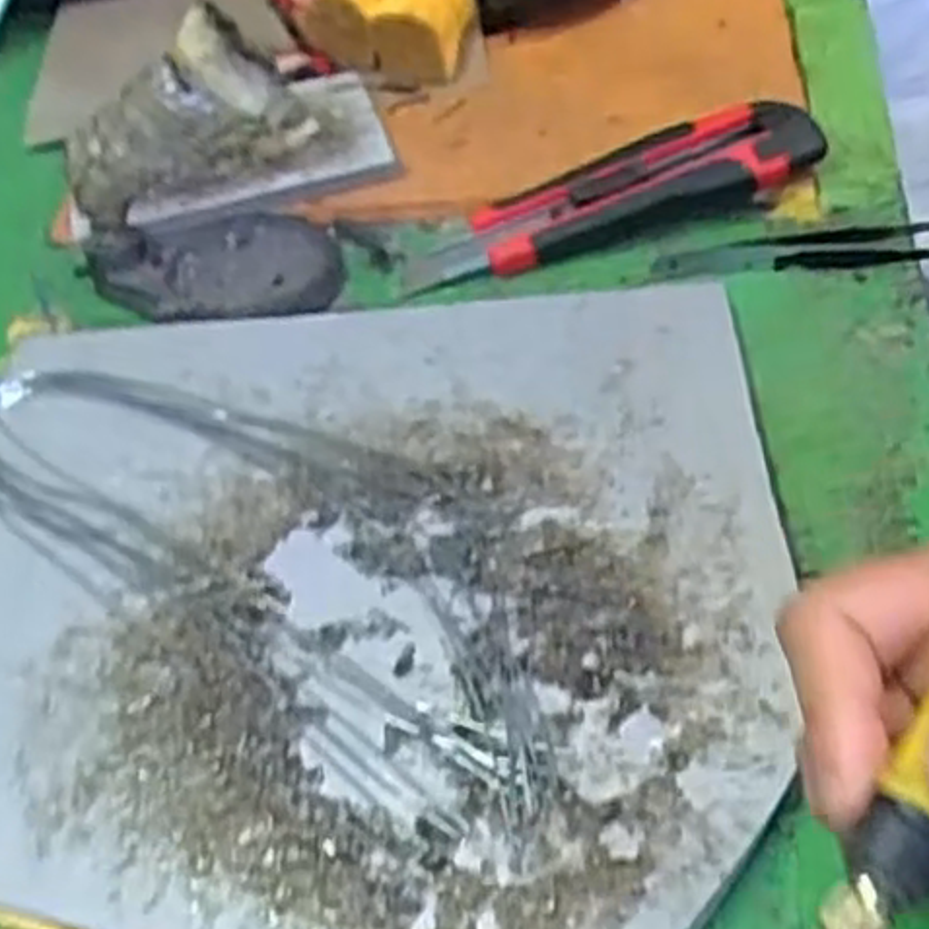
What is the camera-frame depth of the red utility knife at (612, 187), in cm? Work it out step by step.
Edges: (402, 270), (820, 128)
Actual span parallel to the image plane: about 17.0 cm
Apparent span = sqrt((820 - 402)^2 + (270 - 128)^2) = 441 px
Focal length: about 1270 px
Depth = focal length * actual span / apparent span = 1270 * 17.0 / 441 = 49.0 cm
